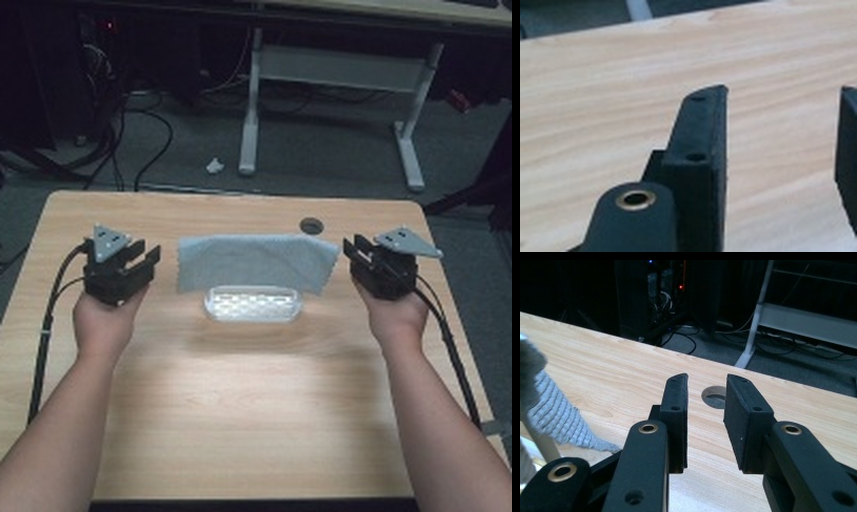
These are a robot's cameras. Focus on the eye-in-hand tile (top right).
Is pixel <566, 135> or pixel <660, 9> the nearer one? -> pixel <566, 135>
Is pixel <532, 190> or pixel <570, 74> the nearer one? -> pixel <532, 190>
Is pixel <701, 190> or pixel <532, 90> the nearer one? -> pixel <701, 190>
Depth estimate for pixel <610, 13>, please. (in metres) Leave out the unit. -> 1.596
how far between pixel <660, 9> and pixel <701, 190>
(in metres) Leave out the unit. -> 1.591
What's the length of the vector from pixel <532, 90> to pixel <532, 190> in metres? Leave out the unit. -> 0.084
